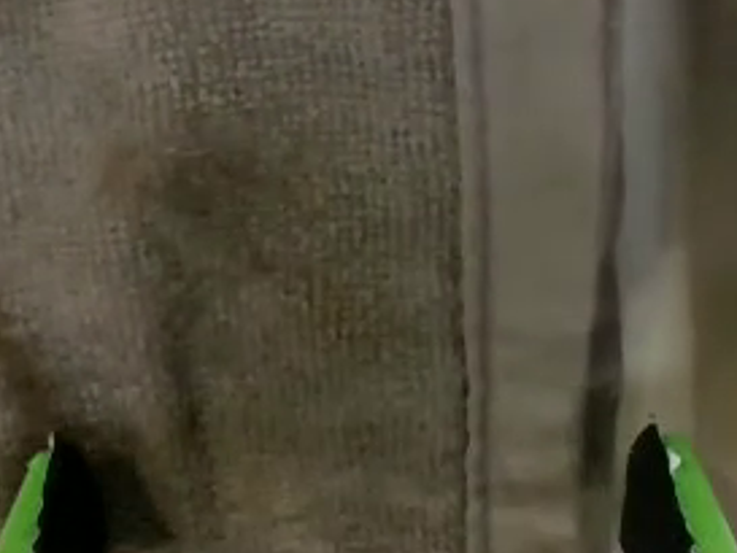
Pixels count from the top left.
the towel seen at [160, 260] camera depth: 138 mm
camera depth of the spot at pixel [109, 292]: 140 mm
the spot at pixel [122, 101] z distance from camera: 129 mm
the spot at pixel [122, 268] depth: 139 mm
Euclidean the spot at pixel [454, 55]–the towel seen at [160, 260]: 50 mm
